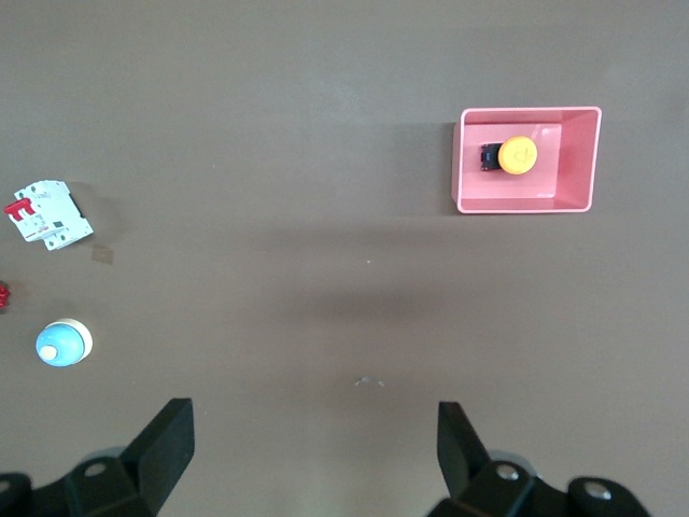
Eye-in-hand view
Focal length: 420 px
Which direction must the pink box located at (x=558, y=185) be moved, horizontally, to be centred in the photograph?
left
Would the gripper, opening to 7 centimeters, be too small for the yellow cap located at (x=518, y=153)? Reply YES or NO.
NO
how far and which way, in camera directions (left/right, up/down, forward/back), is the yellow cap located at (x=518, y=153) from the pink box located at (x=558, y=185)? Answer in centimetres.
left by 8.2 centimeters, then up by 1.9 centimeters, then back by 8.1 centimeters
